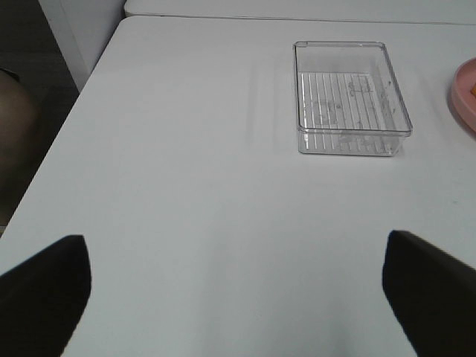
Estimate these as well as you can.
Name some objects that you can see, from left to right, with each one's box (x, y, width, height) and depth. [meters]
clear plastic basket: [294, 42, 118, 114], 0.542 m
pink bowl: [451, 58, 25, 74], 0.496 m

